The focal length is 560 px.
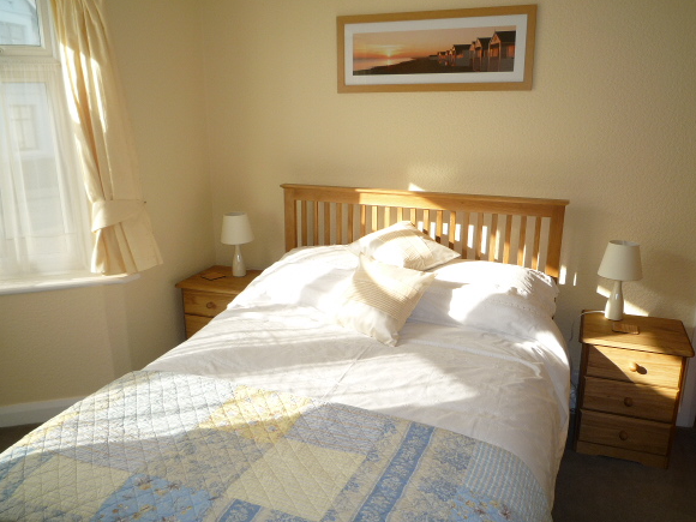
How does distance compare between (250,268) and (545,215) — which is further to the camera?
(250,268)

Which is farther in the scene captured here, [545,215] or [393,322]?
[545,215]

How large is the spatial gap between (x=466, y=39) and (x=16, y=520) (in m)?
2.77

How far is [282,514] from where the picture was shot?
1.39 m

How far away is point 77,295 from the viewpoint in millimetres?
2932

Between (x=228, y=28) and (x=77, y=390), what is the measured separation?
225cm

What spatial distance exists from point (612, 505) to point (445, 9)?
2.51 metres

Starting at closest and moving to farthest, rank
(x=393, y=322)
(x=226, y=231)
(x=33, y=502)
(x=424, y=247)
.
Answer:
(x=33, y=502) < (x=393, y=322) < (x=424, y=247) < (x=226, y=231)

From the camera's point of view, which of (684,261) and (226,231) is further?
(226,231)

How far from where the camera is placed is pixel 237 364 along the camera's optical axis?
222cm

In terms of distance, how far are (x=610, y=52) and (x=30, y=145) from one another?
2830 millimetres

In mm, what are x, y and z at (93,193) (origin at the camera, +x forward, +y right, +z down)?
(2771, -1242, -327)

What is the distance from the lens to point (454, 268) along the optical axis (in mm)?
2804

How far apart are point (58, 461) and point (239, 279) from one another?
197cm

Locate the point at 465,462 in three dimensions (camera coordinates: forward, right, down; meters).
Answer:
(1.58, 0.33, 0.57)

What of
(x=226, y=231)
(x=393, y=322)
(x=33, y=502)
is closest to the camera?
(x=33, y=502)

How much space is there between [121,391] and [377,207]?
5.74 ft

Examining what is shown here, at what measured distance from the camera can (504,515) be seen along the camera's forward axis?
141 cm

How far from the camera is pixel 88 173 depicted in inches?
108

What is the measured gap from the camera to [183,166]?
11.3ft

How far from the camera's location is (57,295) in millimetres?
2890

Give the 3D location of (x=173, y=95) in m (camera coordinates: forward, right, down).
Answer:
(3.30, -1.01, -0.96)

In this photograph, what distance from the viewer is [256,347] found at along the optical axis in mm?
2345
